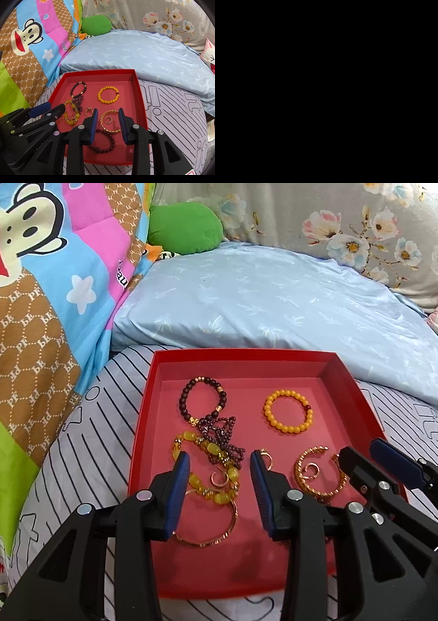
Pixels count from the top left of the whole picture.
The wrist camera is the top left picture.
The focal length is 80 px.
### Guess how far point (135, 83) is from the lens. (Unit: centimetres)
22.9 cm

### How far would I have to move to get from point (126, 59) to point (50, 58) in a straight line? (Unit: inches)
13.7 in

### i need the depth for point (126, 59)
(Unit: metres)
0.314 m

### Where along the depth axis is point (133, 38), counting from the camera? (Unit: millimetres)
545 mm

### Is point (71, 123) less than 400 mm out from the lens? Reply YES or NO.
YES

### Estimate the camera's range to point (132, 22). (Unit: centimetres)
67.0 cm

